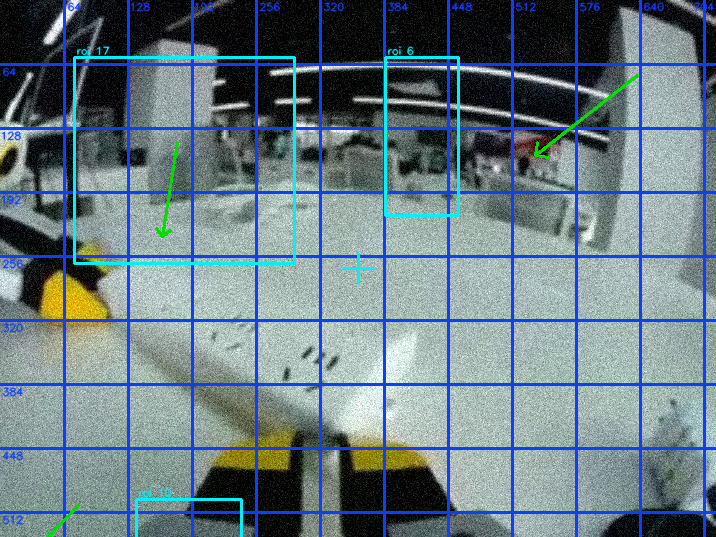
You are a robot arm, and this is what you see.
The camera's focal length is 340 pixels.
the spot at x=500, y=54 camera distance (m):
3.33
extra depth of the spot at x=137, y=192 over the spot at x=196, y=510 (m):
1.79
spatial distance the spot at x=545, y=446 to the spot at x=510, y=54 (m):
4.43
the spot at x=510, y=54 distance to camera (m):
3.24
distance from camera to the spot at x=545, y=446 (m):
0.15
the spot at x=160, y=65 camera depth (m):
3.46
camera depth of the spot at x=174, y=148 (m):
3.95
